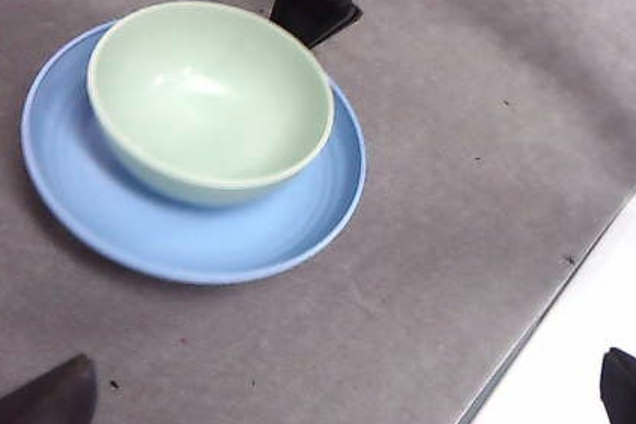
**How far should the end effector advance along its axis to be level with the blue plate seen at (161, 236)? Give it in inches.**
Roughly 10.6 inches

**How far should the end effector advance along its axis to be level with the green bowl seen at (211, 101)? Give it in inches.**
Roughly 13.9 inches

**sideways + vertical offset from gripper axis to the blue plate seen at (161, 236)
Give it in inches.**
4.5 inches left / 3.5 inches down

